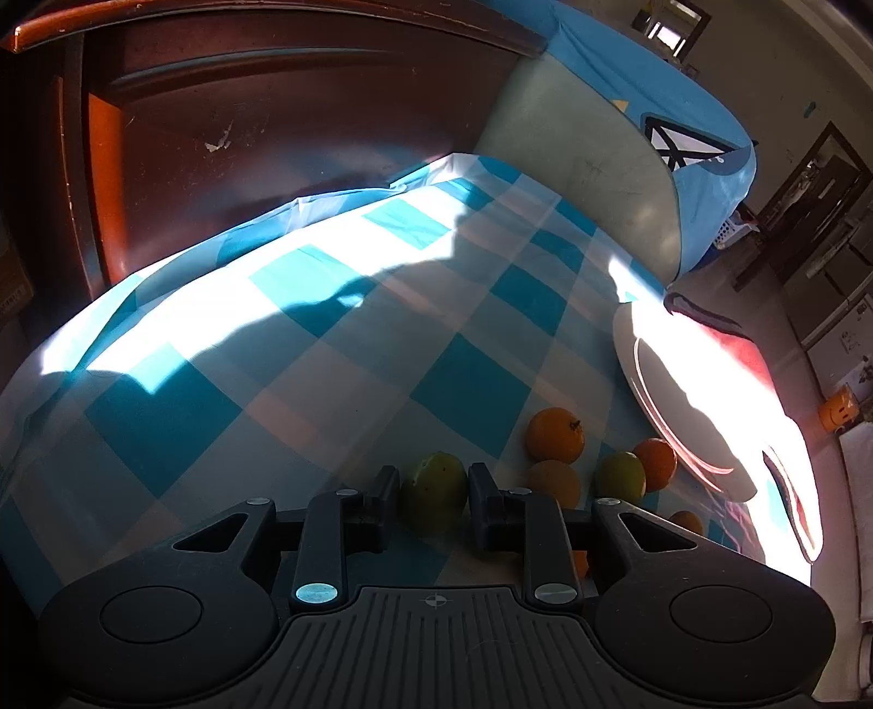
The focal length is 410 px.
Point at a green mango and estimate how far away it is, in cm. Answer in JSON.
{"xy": [435, 491], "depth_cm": 14.1}
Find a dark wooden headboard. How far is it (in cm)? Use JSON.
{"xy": [159, 124], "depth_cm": 10.8}
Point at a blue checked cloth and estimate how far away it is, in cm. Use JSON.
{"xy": [341, 336], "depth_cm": 20.7}
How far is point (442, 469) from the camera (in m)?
0.146
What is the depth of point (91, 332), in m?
0.133
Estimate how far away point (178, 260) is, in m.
0.170
